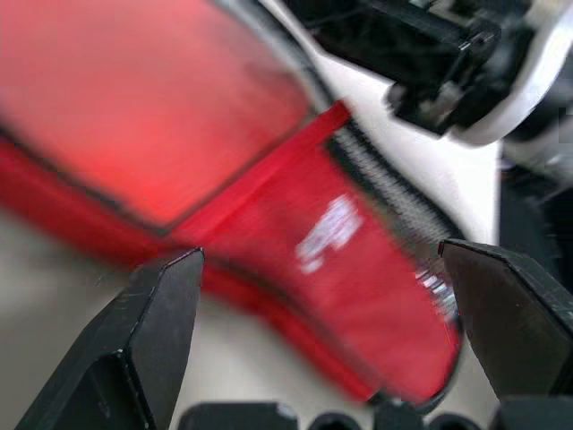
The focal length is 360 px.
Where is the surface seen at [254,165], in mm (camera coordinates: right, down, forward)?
(-13, -21, 145)

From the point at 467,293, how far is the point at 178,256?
0.245ft

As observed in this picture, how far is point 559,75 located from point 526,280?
0.113m

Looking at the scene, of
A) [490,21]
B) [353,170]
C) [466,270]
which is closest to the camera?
[466,270]

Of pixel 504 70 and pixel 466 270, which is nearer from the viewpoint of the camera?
pixel 466 270

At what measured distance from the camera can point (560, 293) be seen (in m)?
0.067

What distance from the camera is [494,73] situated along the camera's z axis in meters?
0.140

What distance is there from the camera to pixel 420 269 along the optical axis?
0.606ft

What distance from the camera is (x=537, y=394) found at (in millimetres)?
65

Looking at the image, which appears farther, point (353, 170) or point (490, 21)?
point (353, 170)

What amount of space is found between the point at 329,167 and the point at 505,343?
0.115 metres

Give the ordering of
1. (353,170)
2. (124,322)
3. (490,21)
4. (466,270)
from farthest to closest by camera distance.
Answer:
(353,170), (490,21), (466,270), (124,322)

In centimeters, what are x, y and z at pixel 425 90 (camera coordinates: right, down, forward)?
(5.7, -5.2, 14.4)

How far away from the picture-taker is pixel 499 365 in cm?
7.7

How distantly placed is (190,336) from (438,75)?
0.420 feet

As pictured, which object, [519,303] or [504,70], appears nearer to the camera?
[519,303]

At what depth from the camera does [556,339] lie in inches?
2.41

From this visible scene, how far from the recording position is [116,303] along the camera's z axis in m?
0.068

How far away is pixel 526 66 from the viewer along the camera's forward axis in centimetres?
13.9

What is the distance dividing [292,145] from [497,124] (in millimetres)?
88

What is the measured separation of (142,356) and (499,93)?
158mm

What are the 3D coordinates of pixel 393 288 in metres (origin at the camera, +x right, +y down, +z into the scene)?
(0.051, 0.034, 0.168)

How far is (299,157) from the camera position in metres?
0.163
